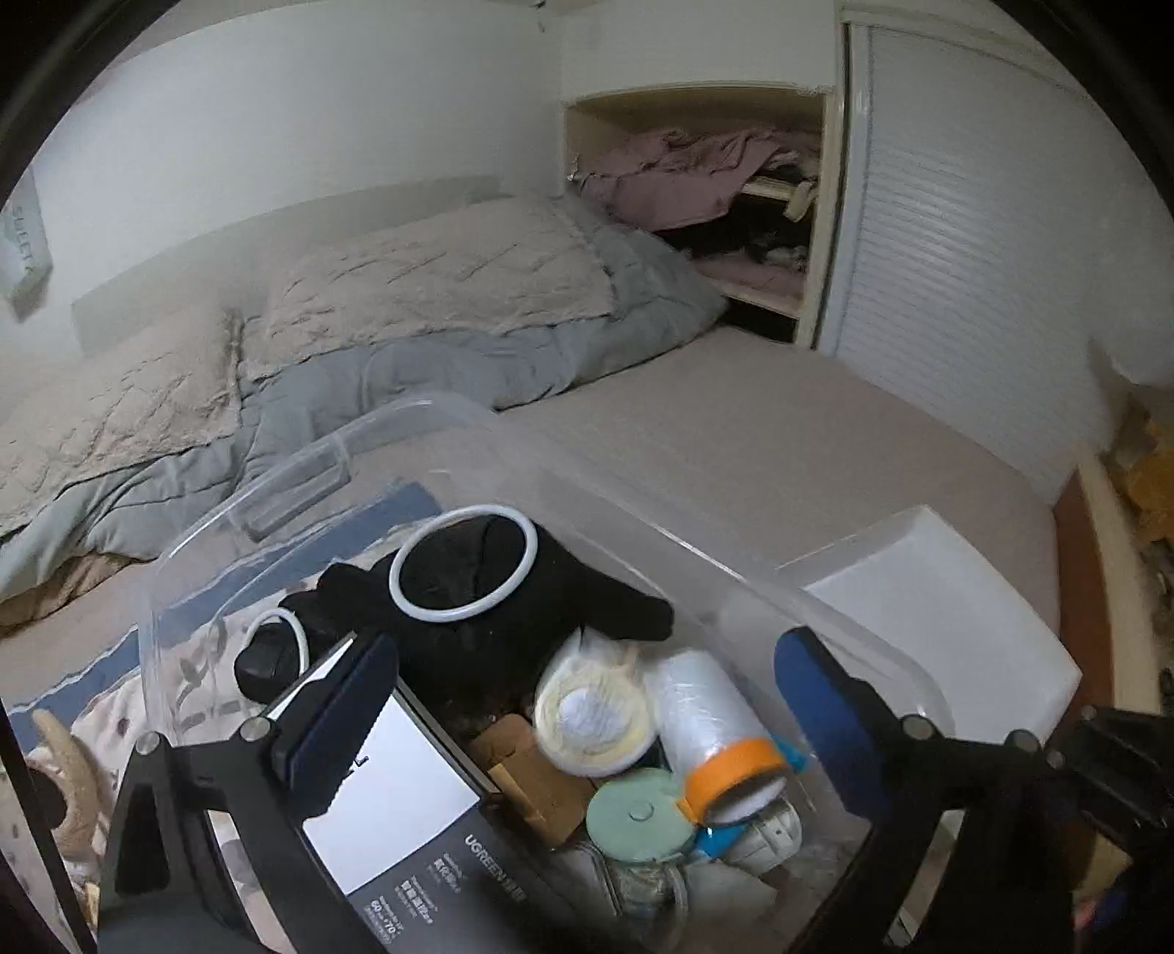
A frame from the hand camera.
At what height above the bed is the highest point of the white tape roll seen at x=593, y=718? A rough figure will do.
Its top is 18cm up.
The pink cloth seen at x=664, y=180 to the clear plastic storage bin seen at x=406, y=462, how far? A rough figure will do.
Just about 101cm.
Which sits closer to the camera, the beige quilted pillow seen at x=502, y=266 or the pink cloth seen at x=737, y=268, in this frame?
That would be the beige quilted pillow.
